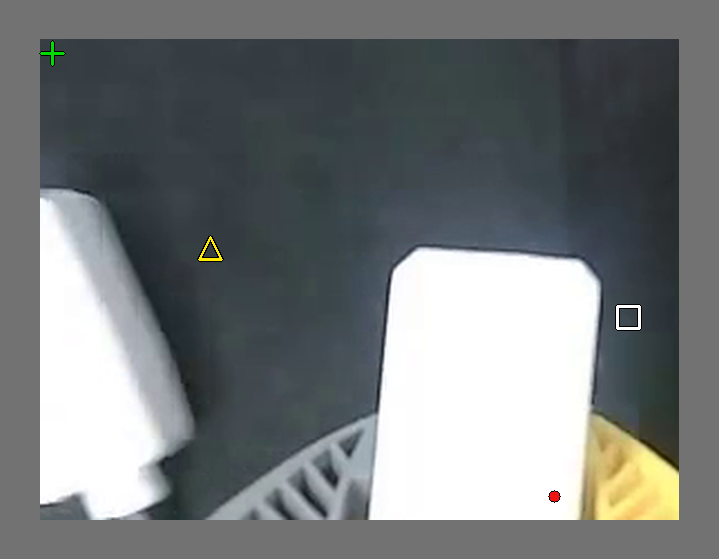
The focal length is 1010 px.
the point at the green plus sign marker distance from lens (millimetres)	182
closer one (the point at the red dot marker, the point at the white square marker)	point at the red dot marker
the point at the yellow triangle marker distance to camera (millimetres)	180
